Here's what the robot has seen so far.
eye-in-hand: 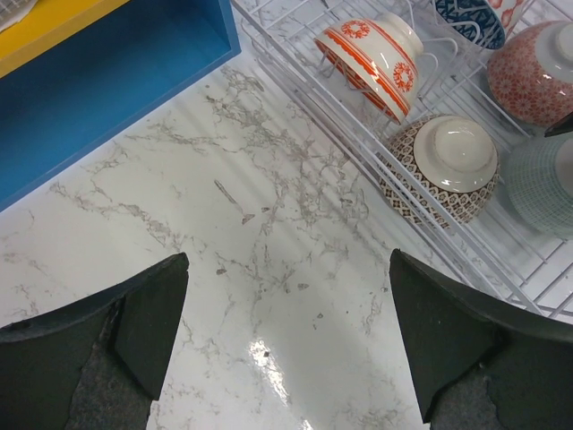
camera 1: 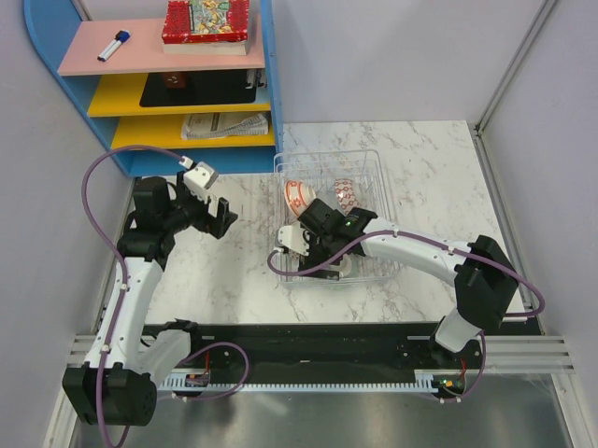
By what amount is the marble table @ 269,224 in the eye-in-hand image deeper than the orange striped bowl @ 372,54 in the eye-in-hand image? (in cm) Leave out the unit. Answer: 9.7
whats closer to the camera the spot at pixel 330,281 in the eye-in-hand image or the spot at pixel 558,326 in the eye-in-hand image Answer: spot at pixel 558,326 in the eye-in-hand image
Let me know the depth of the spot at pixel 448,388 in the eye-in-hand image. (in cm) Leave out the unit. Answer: 9.3
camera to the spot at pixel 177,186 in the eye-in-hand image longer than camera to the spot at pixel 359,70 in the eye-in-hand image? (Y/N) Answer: Y
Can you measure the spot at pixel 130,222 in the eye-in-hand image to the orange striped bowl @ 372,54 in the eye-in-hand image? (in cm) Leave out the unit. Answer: 29.2
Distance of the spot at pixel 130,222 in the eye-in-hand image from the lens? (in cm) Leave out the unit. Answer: 37.7
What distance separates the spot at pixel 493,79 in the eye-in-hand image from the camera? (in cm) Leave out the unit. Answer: 37.4
